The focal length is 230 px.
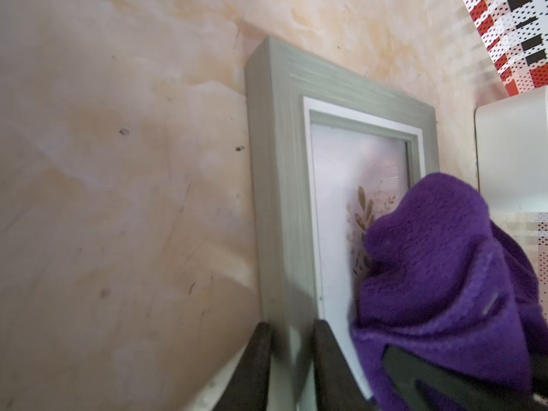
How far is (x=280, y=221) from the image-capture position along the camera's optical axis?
90 millimetres

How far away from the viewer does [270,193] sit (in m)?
0.09

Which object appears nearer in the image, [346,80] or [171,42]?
[171,42]

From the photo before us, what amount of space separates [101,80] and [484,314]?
15.9cm

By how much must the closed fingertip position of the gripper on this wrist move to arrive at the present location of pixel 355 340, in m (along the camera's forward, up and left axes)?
(0.020, -0.015, -0.035)

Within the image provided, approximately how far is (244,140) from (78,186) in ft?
0.19

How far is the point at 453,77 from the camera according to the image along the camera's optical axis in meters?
0.24

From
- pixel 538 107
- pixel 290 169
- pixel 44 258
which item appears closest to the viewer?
pixel 44 258

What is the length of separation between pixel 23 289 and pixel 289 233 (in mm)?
78

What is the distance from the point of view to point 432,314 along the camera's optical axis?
96mm

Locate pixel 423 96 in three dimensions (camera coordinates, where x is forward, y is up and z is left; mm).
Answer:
(199, 93, -136)

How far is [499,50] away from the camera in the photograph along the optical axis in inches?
14.77

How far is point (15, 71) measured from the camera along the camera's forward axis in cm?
6.6

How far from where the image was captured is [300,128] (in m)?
0.10

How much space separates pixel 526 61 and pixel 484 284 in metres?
0.54

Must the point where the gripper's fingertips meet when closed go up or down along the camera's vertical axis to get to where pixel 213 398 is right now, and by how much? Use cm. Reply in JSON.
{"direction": "down", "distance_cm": 2.0}

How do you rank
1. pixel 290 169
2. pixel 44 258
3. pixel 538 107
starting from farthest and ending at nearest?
pixel 538 107
pixel 290 169
pixel 44 258

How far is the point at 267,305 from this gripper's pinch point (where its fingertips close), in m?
0.01

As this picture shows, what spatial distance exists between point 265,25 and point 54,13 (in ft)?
0.25

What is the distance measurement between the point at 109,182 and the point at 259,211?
0.171 feet

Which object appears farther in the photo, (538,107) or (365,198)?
(538,107)

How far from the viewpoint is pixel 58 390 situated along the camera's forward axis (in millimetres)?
69

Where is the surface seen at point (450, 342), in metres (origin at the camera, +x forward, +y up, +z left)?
(0.088, -0.051, -0.071)

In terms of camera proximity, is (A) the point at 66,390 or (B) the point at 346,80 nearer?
(A) the point at 66,390

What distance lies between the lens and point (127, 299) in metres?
0.08

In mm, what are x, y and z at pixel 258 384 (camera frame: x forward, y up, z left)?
(65, -46, 4)

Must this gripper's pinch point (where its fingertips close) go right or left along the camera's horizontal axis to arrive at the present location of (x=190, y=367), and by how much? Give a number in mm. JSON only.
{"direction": "left", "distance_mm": 36}
